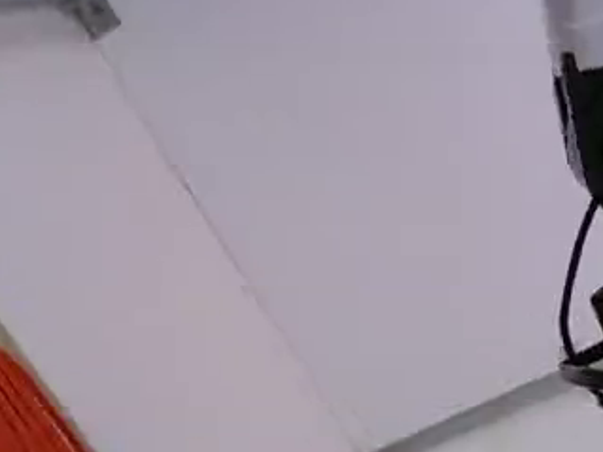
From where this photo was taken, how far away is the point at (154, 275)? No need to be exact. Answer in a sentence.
The point at (154, 275) has a depth from the camera of 29 in.
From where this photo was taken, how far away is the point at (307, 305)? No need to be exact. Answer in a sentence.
The point at (307, 305) has a depth from the camera of 36 in.
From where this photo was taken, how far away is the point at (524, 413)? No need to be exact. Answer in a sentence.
The point at (524, 413) has a depth from the camera of 36 in.
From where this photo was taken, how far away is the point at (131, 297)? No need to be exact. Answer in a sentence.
The point at (131, 297) has a depth from the camera of 27 in.
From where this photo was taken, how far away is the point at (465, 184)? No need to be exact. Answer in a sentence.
The point at (465, 184) has a depth from the camera of 33 in.
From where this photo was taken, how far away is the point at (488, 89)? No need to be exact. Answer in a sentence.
The point at (488, 89) has a depth from the camera of 32 in.
